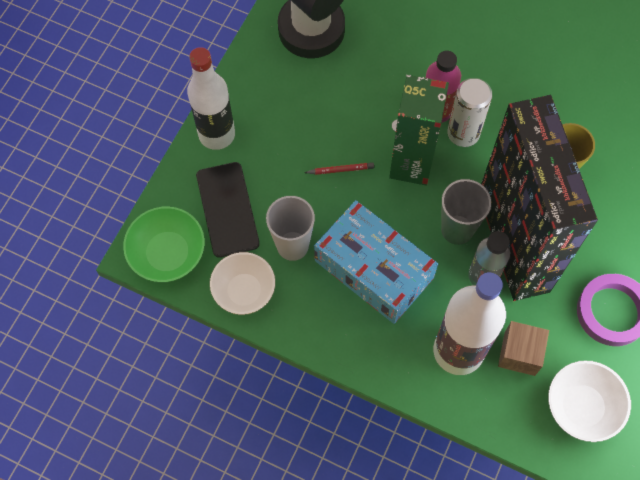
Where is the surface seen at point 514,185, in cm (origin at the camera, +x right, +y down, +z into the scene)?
(26.7, -7.5, 136.1)

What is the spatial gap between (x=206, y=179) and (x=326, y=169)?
7.53 inches

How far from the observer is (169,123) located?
2.35 m

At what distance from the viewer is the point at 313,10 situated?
1.53m

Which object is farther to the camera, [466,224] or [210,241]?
[210,241]

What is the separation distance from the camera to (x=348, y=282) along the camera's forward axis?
4.890ft

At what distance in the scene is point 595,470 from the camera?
141.0cm

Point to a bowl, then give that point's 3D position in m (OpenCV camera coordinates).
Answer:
[163,244], at (-0.243, 0.007, 1.537)

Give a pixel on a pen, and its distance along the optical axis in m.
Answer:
(341, 168), 1.576 m

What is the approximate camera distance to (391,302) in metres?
1.43

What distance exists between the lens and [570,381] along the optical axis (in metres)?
1.45

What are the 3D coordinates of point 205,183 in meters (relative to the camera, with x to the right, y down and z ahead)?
(-0.182, -0.090, 1.570)

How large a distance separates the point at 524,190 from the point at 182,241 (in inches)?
21.15

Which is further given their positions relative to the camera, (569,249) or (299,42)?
(299,42)

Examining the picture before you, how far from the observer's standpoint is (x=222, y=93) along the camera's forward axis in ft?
4.83

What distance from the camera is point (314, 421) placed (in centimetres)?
209.0

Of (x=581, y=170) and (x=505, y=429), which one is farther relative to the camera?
(x=581, y=170)

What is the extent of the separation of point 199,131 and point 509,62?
0.53 meters

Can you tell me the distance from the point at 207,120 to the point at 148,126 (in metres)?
0.88
